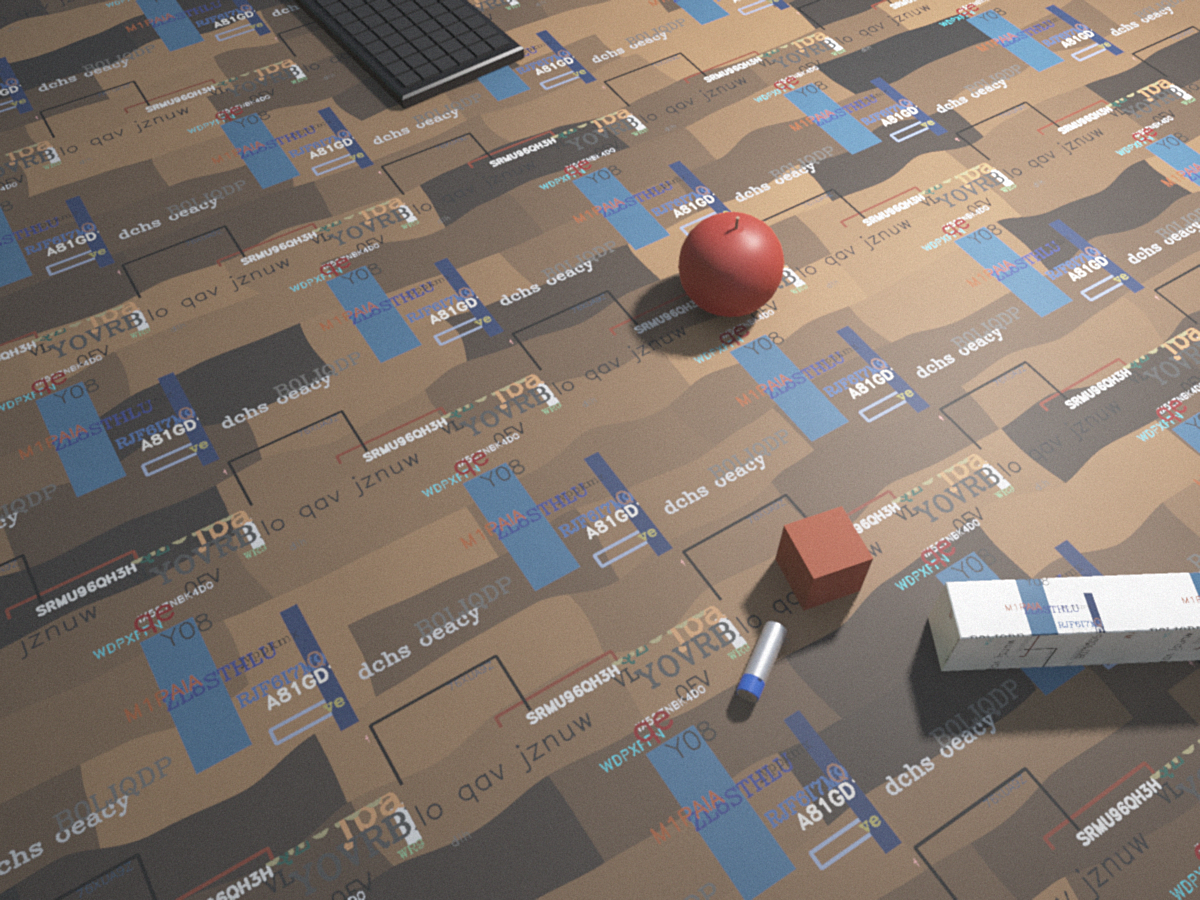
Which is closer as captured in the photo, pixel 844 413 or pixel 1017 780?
pixel 1017 780

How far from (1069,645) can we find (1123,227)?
42.2cm

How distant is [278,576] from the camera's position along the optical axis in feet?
2.37

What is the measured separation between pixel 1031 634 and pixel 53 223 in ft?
2.61

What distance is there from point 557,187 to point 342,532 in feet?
1.21

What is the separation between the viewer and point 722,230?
2.662ft

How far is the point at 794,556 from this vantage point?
2.290 feet

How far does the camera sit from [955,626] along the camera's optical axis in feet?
2.16

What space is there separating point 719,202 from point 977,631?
0.44 m

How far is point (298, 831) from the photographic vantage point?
0.63 metres

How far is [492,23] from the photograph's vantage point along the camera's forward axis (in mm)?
1058

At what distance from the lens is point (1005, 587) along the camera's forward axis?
67.1 cm

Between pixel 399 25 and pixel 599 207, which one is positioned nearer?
pixel 599 207

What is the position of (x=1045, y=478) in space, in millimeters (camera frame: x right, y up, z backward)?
(306, -20, -773)

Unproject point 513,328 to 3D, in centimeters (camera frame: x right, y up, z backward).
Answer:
(-6.5, 9.2, -84.9)

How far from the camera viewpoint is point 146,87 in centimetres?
101.8

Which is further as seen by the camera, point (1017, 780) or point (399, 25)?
point (399, 25)
